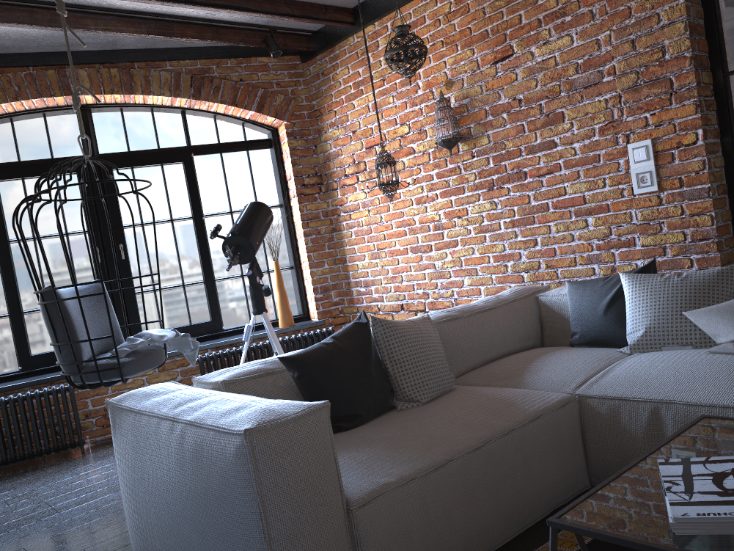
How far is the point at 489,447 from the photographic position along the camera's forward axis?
82.2 inches

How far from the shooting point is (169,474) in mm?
1874

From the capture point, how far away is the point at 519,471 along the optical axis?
2.15 meters

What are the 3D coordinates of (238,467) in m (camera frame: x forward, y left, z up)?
(1.59, 0.31, -0.47)

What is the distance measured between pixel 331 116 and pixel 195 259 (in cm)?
3793

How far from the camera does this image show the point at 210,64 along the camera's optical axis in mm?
4967

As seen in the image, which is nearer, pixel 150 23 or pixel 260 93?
pixel 150 23

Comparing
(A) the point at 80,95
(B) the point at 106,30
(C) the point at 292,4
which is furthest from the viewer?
(C) the point at 292,4

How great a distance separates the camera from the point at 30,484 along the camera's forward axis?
3769mm

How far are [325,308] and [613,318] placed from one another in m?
2.75

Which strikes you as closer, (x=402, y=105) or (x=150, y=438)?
(x=150, y=438)

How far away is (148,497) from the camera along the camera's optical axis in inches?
78.7

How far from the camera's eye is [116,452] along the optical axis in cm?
225

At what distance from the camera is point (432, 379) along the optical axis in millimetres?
2554

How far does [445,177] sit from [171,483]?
9.60 ft

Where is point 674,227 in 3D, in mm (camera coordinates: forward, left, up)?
(3192, -1514, 234)

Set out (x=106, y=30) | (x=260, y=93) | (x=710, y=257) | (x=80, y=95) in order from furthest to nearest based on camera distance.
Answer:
(x=260, y=93), (x=106, y=30), (x=80, y=95), (x=710, y=257)

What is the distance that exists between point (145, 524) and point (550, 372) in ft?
5.39

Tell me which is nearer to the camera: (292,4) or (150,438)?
(150,438)

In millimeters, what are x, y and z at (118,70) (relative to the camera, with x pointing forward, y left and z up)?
(4698, 1788, 1472)

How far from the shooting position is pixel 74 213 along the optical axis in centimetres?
3929

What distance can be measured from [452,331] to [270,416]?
155 centimetres

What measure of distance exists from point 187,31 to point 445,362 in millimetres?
3022
